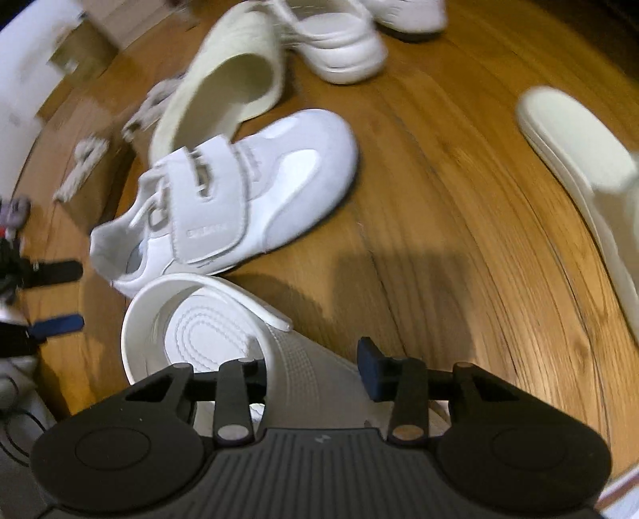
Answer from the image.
Measured from the camera, pixel (209,260) is 20.8 centimeters away.
Measured in 3D, the distance from pixel (272,59) to pixel (229,407) is 30.0 centimeters.
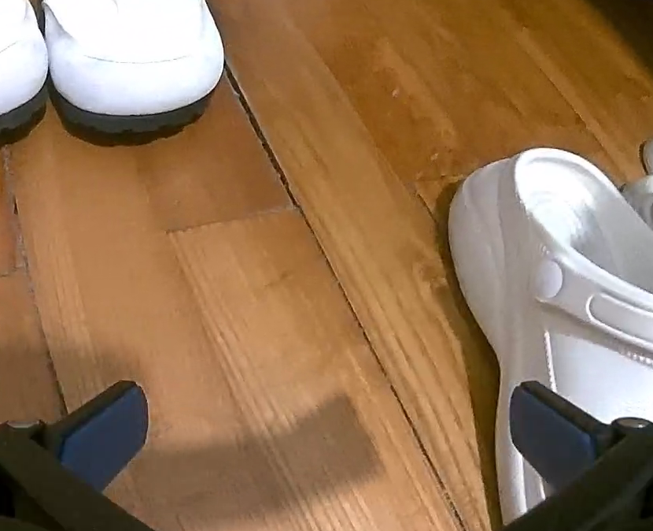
Measured from the camera, pixel (481,243) is 28.2 centimeters away.
Measured in 3D, the distance from pixel (359,180) to pixel (122,162) is 13.6 centimeters.
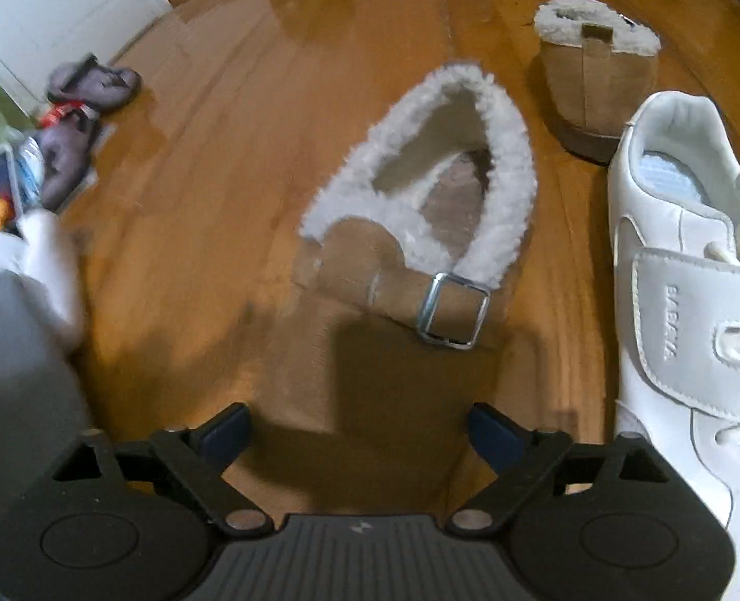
Measured from the camera, pixel (152,403) is 24.7 centimeters away.
Measured in 3D, the distance from pixel (601,201) to pixel (167,406) is 33.3 centimeters.
